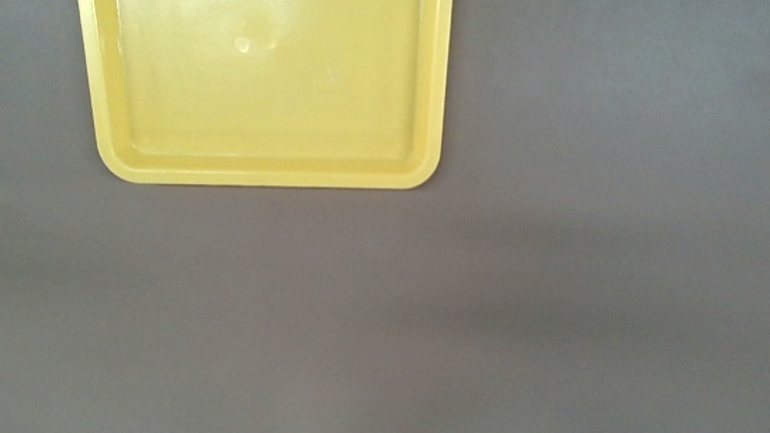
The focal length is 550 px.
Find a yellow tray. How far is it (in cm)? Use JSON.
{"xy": [274, 58], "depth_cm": 52.5}
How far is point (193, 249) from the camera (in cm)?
58.9
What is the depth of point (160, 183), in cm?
54.0
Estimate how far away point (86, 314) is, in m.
0.609
